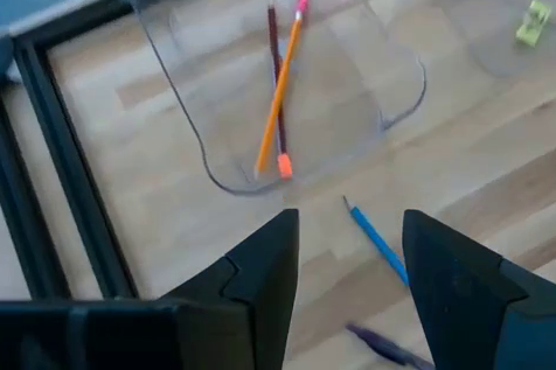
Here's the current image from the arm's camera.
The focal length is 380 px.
wrist frame vert delta from the gripper axis to the blue pencil at (377,241) (centimeters): down by 13.1
the blue pencil at (377,241) side-to-side offset from the fingertips (centimeters): right by 4.0
the blue pencil at (377,241) ahead of fingertips along the gripper's pointing direction (centimeters): 20.7
